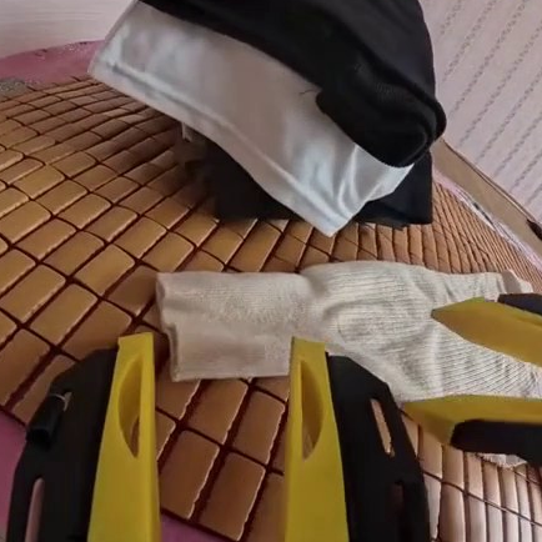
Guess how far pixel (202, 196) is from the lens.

12.6 inches

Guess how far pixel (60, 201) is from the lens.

9.5 inches

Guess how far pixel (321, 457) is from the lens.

2.9 inches

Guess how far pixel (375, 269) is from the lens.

13.0 inches

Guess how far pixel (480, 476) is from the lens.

8.8 inches

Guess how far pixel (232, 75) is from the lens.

9.5 inches

